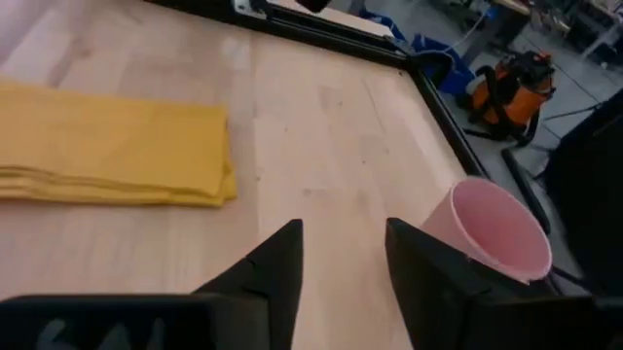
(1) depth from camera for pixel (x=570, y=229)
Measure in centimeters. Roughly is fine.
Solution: 192 centimeters.
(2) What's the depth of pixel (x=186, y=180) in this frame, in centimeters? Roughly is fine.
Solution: 26 centimeters.
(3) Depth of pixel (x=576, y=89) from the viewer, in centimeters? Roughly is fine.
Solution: 388 centimeters.
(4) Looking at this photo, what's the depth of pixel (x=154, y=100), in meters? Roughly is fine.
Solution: 0.31 meters.
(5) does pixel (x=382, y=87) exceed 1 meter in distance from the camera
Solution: No.
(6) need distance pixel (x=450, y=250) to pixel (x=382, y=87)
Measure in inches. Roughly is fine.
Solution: 19 inches.
